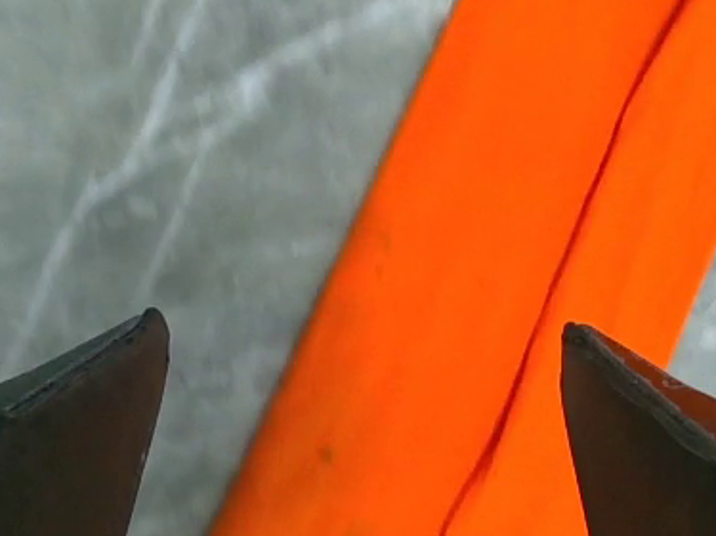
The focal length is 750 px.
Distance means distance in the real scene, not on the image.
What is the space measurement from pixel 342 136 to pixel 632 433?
0.640ft

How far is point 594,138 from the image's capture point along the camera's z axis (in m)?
0.336

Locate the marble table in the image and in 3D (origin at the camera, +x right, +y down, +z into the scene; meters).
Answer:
(12, 71), at (-0.102, -0.058, 0.222)

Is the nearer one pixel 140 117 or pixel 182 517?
pixel 140 117

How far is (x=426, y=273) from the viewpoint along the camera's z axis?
0.304 meters

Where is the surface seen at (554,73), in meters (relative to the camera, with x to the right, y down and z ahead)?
(0.085, -0.084, 0.317)

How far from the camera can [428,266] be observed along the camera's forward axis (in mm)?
304

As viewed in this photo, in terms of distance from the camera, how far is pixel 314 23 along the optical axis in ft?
0.872

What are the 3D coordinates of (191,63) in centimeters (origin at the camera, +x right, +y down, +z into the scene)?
(-5.5, -6.8, 24.7)

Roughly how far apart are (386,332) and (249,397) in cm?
6.0

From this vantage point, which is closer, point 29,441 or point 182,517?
point 29,441

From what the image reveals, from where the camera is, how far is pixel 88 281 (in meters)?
0.244

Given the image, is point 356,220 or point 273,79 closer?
point 273,79

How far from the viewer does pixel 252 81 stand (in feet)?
0.848

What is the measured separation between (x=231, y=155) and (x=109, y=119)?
0.042m

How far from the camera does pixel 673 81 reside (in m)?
0.355

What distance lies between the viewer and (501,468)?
0.340m

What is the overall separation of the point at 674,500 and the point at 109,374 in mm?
86
